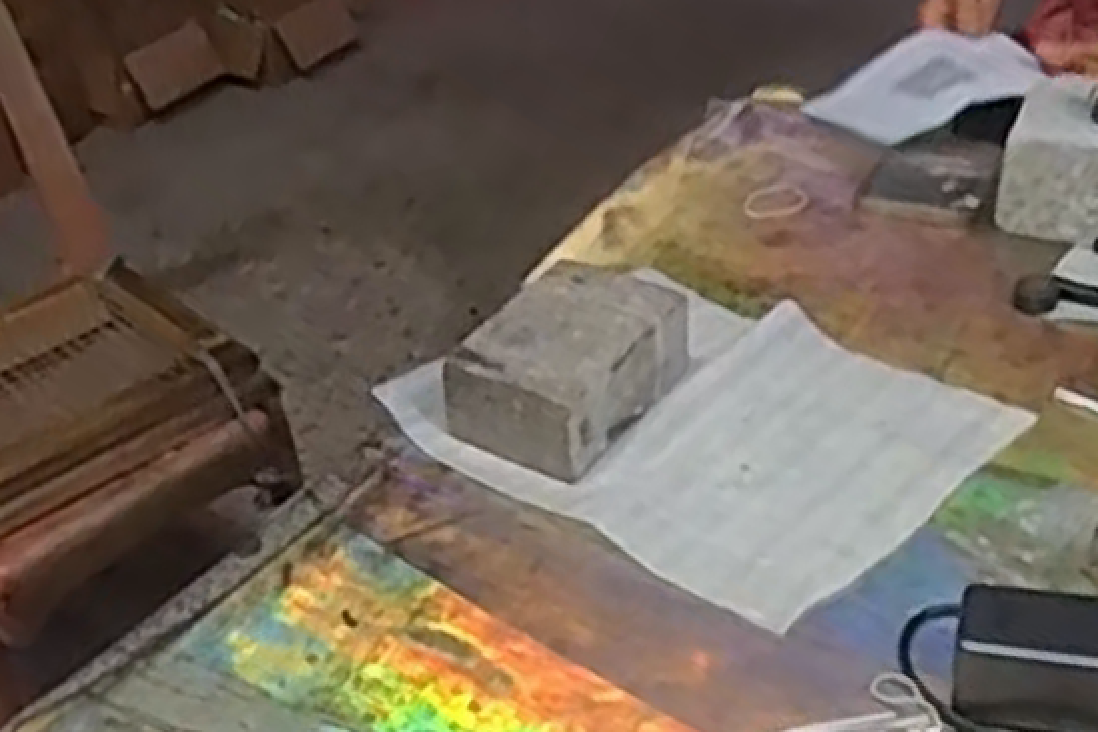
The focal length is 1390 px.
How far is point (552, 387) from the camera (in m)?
0.874
